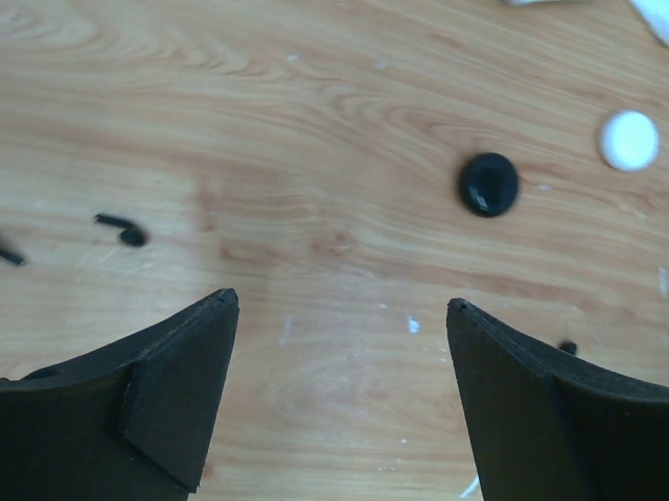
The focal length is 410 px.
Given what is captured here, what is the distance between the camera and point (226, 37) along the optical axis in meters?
0.26

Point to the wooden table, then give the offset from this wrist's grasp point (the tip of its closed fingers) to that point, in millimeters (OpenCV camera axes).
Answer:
(335, 125), offset (-3, -108, 136)

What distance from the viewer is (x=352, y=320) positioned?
0.29 m

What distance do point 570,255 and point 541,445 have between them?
309 mm

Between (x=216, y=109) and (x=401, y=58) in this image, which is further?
(x=401, y=58)

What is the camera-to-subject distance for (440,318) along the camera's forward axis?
0.31m

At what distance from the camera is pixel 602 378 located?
0.08 meters

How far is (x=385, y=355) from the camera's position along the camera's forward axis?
0.30 metres

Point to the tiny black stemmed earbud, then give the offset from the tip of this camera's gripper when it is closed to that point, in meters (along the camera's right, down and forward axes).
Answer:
(127, 232), offset (-0.129, -0.032, 0.097)

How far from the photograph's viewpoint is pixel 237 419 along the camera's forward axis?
0.27 metres

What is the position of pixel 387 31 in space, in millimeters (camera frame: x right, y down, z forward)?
(34, -162, 295)

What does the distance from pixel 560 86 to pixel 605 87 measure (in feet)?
0.16

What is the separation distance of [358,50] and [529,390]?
271mm

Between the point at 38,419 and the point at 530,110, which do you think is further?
the point at 530,110

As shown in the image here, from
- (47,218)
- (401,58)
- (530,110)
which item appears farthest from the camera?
(530,110)

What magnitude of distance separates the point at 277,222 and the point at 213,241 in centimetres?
4.3

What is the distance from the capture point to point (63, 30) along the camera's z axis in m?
0.24

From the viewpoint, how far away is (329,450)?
0.29 m

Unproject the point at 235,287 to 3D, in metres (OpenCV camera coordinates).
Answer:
(-0.069, 0.022, 0.268)
